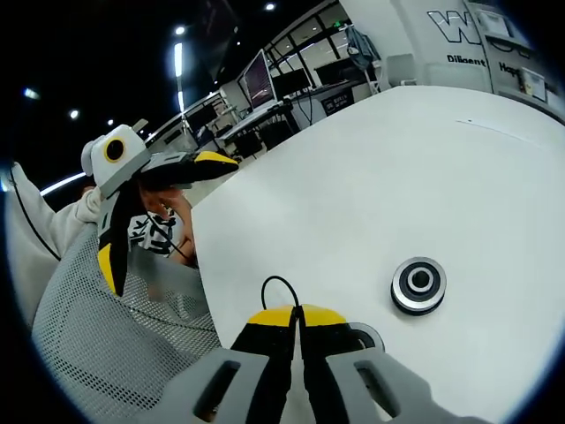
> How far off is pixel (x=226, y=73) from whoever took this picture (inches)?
The camera is 150.3 in from pixel (x=226, y=73).
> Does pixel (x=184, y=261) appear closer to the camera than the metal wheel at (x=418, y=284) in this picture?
no
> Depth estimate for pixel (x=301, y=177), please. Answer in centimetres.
Roughly 32.2 cm.
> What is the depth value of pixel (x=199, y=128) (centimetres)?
311.1 cm.
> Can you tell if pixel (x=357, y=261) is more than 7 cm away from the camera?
yes
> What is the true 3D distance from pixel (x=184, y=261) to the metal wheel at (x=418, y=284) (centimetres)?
About 66.5 cm.
